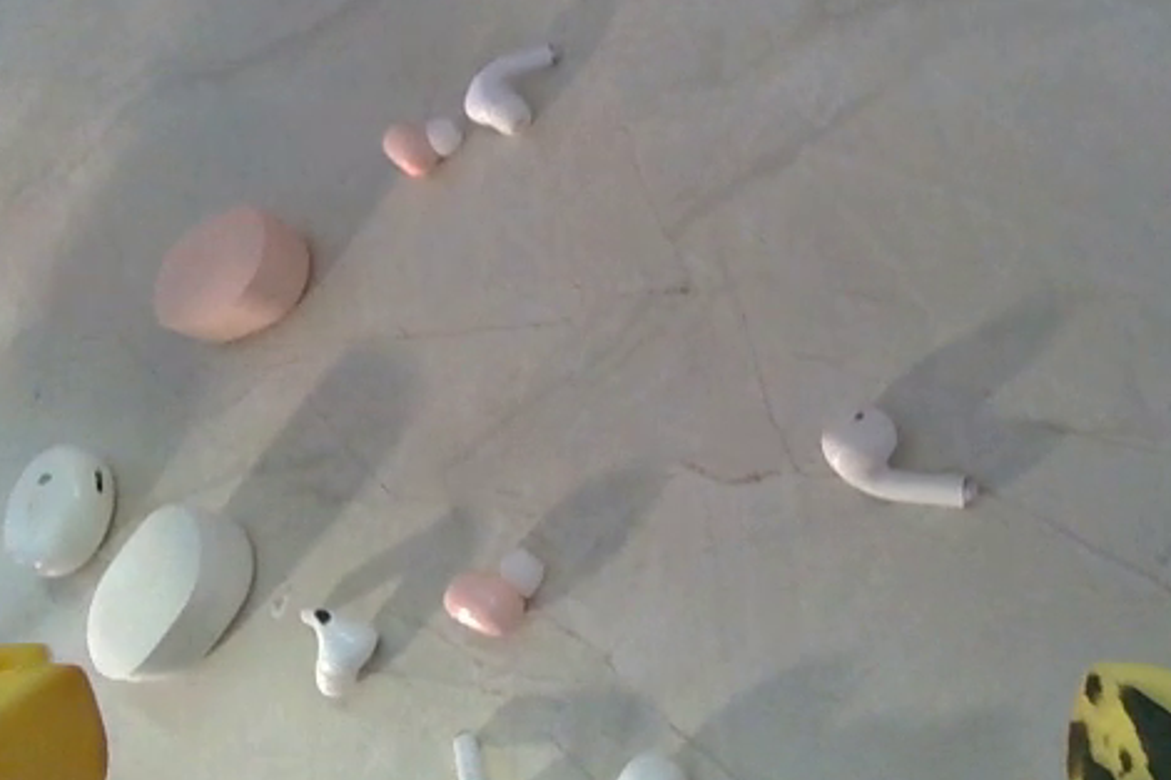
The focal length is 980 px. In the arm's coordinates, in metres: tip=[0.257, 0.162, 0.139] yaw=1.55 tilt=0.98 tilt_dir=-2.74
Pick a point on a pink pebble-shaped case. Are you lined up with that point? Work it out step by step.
Pink pebble-shaped case: pixel (235, 275)
Going straight down, the gripper lands at: (921, 736)
Gap right in the image ~ -0.197 m
Gap up in the image ~ 0.147 m
Image right, in the arm's axes = (cos(yaw), sin(yaw)) = (cos(1.55), sin(1.55)) = (0.021, 1.000)
Image up, in the arm's axes = (-sin(yaw), cos(yaw)) = (-1.000, 0.021)
Move = gap right * image right + gap up * image up = -0.197 * (0.021, 1.000) + 0.147 * (-1.000, 0.021) = (-0.151, -0.194) m
Goal = tip + move = (0.257, 0.162) + (-0.151, -0.194) = (0.106, -0.032) m
Length of the move = sqrt((-0.151)**2 + (-0.194)**2) = 0.246 m
Lined up (within 0.02 m)? 0.246 >= 0.02, so no
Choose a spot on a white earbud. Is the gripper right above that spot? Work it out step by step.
White earbud: pixel (860, 444)
Going straight down, the gripper lands at: (921, 736)
Gap right in the image ~ -0.002 m
Gap up in the image ~ 0.059 m
Image right, in the arm's axes = (cos(yaw), sin(yaw)) = (cos(1.55), sin(1.55)) = (0.021, 1.000)
Image up, in the arm's axes = (-sin(yaw), cos(yaw)) = (-1.000, 0.021)
Move = gap right * image right + gap up * image up = -0.002 * (0.021, 1.000) + 0.059 * (-1.000, 0.021) = (-0.059, -0.001) m
Goal = tip + move = (0.257, 0.162) + (-0.059, -0.001) = (0.198, 0.161) m
Length of the move = sqrt((-0.059)**2 + (-0.001)**2) = 0.059 m
Lined up (within 0.02 m)? 0.059 >= 0.02, so no
